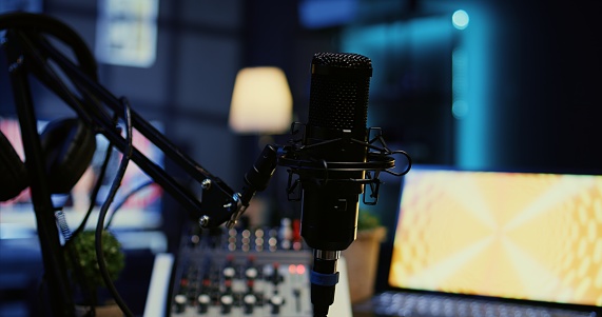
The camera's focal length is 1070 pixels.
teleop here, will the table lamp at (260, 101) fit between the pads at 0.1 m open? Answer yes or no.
no
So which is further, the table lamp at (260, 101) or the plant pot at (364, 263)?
the table lamp
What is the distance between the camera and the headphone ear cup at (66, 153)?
1.33 m
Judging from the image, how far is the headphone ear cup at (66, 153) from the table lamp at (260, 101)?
1.97 m
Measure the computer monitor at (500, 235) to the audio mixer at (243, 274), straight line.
0.37 m
